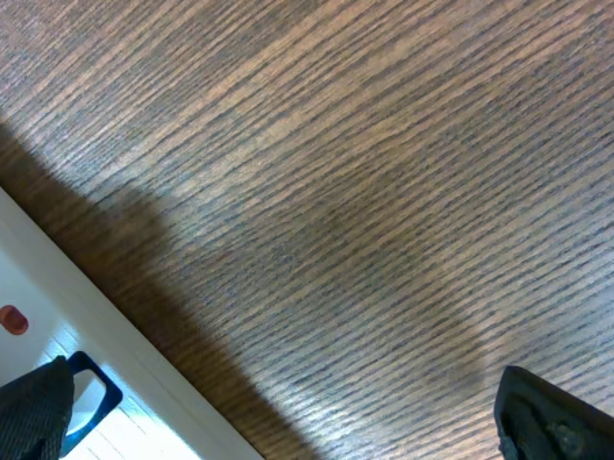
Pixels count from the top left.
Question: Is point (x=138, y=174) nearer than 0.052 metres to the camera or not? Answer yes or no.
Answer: No

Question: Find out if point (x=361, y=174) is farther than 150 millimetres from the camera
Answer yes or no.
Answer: No

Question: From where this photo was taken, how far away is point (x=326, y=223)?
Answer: 10.4 centimetres

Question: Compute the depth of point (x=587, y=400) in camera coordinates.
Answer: 10.4 centimetres

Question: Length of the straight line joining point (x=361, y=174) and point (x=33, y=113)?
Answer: 8.5 centimetres

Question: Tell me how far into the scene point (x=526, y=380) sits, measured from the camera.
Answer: 8.7 centimetres

